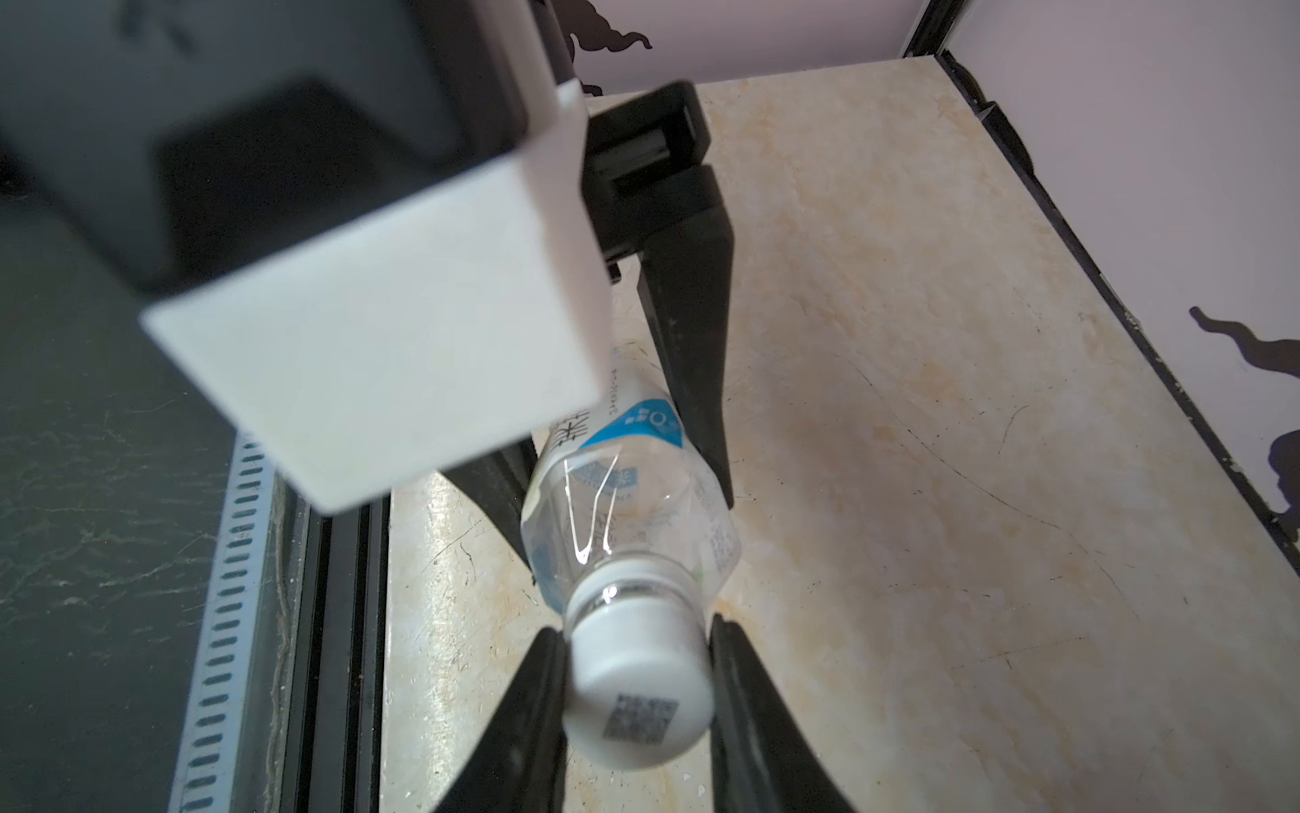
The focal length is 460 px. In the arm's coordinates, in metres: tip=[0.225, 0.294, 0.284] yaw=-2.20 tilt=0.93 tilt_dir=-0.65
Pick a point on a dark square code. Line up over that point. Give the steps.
Dark square code: at (637, 717)
Spot straight below the gripper: (637, 650)
Gap right in the image ≈ 0.000 m
Gap up in the image ≈ -0.011 m
Image right, in the arm's axes = (cos(yaw), sin(yaw)) = (cos(-2.20), sin(-2.20)) = (-0.589, -0.808)
Image up, in the arm's axes = (-sin(yaw), cos(yaw)) = (0.808, -0.589)
Move = gap right × image right + gap up × image up = 0.000 × (-0.589, -0.808) + (-0.011) × (0.808, -0.589) = (-0.009, 0.006) m
Goal = tip + move = (0.225, 0.294) + (-0.009, 0.006) = (0.216, 0.300) m
Length of the move = √((-0.009)² + 0.006²) = 0.011 m
Already lined up (within 0.02 m)? 0.011 < 0.02, so yes
